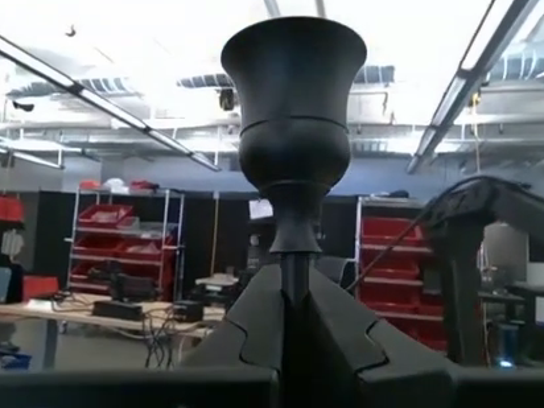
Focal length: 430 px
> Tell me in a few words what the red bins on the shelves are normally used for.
Storing and sorting items
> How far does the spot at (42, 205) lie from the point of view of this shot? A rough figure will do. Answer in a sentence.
The estimated depth of the spot at (42, 205) from the camera is 5.0 meters.
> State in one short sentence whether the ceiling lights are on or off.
The ceiling lights are on.
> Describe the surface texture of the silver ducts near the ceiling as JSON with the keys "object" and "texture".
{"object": "silver duct", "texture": "ridged"}
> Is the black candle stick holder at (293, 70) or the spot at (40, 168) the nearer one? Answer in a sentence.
For the black candle stick holder at (293, 70) versus the spot at (40, 168), closer to the camera is the black candle stick holder at (293, 70).
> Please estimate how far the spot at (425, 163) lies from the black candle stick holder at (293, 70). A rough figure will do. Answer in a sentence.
The actual distance between the spot at (425, 163) and the black candle stick holder at (293, 70) is close to 5.3 meters.
